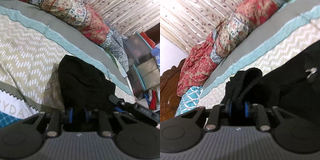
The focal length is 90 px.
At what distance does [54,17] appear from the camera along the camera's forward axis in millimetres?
464

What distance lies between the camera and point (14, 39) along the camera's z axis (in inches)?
7.90

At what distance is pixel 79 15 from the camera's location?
19.94 inches

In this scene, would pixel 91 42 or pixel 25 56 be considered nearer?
pixel 25 56

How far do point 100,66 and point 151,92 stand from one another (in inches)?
29.34

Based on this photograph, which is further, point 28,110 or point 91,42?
point 91,42

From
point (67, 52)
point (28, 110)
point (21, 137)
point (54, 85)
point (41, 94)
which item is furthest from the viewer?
point (67, 52)

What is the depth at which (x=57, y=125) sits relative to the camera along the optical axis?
6.8cm

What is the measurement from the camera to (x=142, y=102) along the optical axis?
832 mm

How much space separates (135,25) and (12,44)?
1.707 m

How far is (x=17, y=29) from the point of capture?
0.762 feet

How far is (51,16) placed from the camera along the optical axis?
0.444m

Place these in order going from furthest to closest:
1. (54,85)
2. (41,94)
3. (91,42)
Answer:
(91,42), (54,85), (41,94)

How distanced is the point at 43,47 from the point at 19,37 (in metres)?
0.095

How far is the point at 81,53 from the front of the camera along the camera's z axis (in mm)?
464

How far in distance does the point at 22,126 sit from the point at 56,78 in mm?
208

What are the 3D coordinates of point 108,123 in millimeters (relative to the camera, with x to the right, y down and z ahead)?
(24, 37, 70)

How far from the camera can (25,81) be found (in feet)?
0.591

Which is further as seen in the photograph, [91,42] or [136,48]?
[136,48]

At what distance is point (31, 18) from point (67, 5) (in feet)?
0.900

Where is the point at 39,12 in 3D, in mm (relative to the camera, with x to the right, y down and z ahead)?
(-222, -377, 379)

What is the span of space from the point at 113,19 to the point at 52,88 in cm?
143.3

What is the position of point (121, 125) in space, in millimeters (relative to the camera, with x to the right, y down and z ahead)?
(35, 37, 64)
